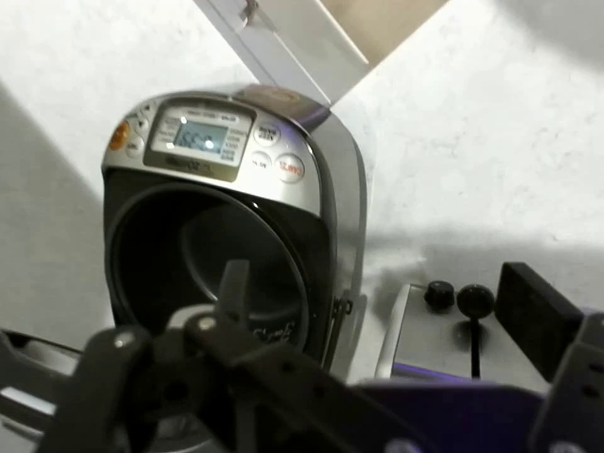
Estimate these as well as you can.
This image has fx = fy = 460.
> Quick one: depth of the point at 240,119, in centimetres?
Somewhere near 35.6 centimetres.
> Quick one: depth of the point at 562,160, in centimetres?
Somewhere near 44.0 centimetres.
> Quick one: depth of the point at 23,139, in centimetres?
Somewhere near 63.1 centimetres.
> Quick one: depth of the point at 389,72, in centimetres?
Somewhere near 45.8 centimetres.
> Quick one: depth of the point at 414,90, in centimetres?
Somewhere near 45.7 centimetres.
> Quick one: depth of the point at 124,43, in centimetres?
Somewhere near 53.2 centimetres.
